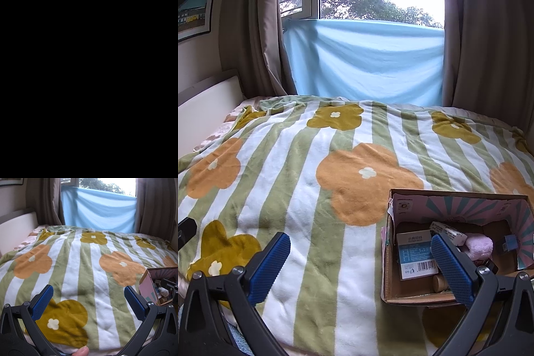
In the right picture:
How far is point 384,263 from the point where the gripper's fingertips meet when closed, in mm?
100

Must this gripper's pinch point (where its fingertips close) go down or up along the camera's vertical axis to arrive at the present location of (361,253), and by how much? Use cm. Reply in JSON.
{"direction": "down", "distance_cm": 10.4}

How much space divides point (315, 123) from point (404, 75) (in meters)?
0.724

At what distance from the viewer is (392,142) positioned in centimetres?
57.3

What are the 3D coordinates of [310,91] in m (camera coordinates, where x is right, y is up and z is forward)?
(-0.343, 0.650, 1.112)

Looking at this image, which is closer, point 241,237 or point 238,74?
point 241,237

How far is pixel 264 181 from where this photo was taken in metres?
0.434

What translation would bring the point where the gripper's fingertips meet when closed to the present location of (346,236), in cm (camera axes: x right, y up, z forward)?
(-2.3, -7.8, 20.9)

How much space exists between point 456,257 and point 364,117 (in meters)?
0.707

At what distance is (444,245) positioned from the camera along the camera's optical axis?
8.9cm

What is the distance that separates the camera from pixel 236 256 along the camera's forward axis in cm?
28.7

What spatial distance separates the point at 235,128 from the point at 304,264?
707mm

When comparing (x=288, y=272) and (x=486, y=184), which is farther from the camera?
(x=486, y=184)

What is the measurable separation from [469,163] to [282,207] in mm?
575

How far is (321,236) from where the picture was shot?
34.0 cm

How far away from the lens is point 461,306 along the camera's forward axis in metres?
0.184

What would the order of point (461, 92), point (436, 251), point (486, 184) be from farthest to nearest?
1. point (461, 92)
2. point (486, 184)
3. point (436, 251)

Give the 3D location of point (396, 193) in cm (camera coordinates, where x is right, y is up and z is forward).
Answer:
(6.5, -2.5, 26.8)

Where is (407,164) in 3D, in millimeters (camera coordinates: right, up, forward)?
(149, 41, 471)

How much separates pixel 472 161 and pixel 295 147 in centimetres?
60.3

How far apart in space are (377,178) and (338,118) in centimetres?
40.8

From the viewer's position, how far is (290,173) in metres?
0.455

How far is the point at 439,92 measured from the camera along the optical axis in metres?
0.962

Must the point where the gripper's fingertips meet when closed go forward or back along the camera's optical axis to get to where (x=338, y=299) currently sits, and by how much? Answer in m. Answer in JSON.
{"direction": "forward", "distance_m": 0.106}

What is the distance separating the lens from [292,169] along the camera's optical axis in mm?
466

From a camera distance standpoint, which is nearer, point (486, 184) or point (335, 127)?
point (486, 184)

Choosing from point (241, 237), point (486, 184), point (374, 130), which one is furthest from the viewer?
point (374, 130)
